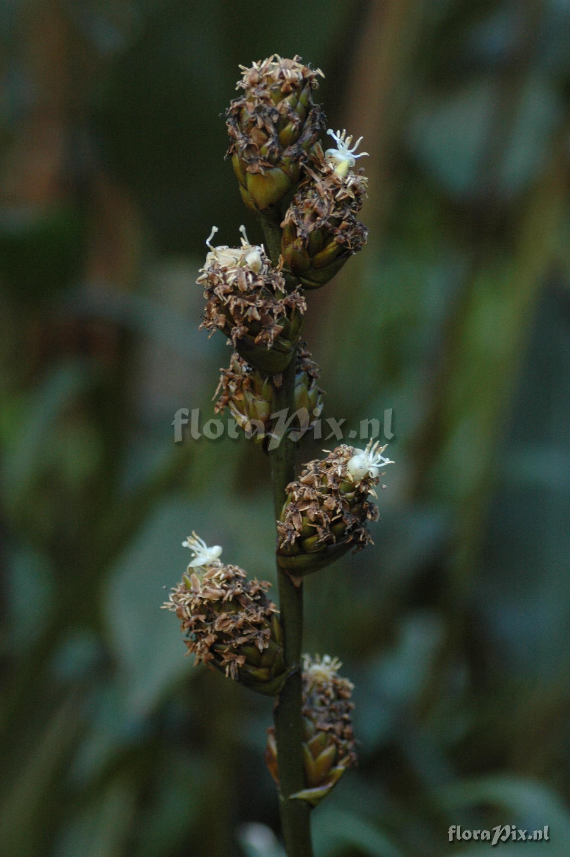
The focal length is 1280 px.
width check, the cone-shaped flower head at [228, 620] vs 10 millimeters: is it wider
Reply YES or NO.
YES

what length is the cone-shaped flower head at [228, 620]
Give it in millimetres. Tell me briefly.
Maybe 38 millimeters.

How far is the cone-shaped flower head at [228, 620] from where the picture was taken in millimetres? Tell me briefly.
Its depth is about 275 millimeters.

